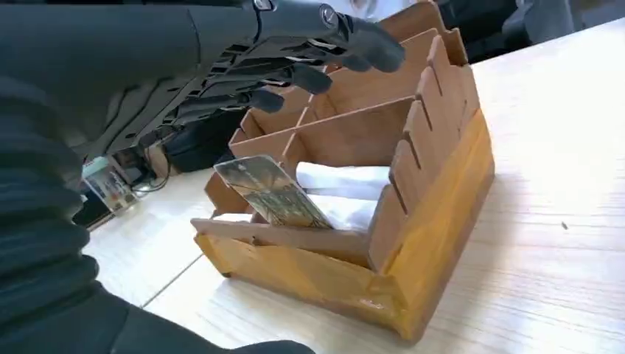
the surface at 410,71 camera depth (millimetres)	209
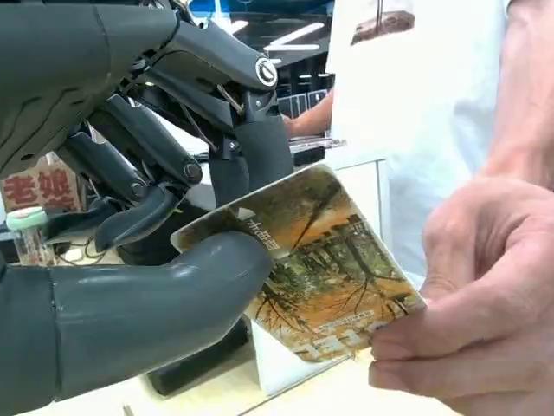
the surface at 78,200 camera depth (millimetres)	1269
